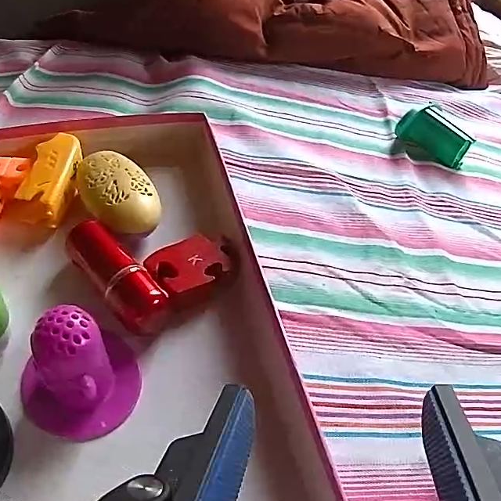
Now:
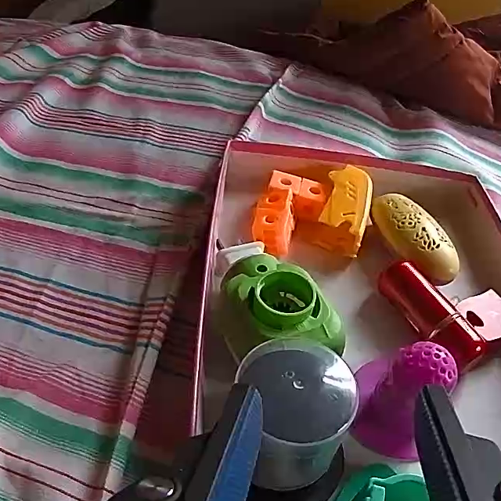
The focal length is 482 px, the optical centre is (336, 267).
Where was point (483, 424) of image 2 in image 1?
[178, 390]
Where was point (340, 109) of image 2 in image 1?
[93, 78]
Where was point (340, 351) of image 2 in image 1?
out of view
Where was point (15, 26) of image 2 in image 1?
out of view
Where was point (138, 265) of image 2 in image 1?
out of view
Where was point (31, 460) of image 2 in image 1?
out of view
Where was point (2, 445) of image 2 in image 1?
out of view
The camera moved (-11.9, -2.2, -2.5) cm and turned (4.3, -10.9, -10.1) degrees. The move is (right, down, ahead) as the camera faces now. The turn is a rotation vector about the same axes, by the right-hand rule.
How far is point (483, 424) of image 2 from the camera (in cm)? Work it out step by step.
In image 1: (178, 390)
Lens distortion: too large to triangulate
Depth ≈ 23.4 cm
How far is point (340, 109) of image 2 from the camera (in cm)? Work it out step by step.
In image 1: (93, 78)
Lens distortion: too large to triangulate
Depth ≈ 44.3 cm
